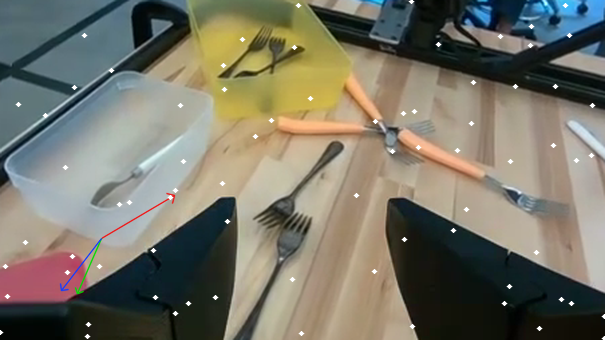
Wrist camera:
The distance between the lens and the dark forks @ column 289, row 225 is forty-three centimetres.
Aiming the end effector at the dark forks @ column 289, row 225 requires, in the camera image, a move down.
